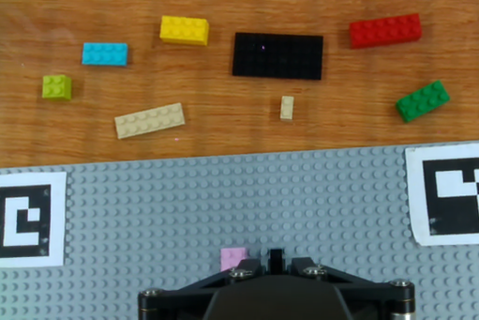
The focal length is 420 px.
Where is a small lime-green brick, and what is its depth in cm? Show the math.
Position in the image: (57, 82)
Edge pixels: (42, 87), (70, 87)
Span in pixels = 70 - 42 = 28 px
Actual span ≈ 1.9 cm
Depth = focal length * actual span / span in pixels = 420 * 1.9 / 28 = 28.5 cm
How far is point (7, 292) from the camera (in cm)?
29.7
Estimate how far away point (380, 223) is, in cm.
28.7
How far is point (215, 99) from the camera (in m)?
0.309
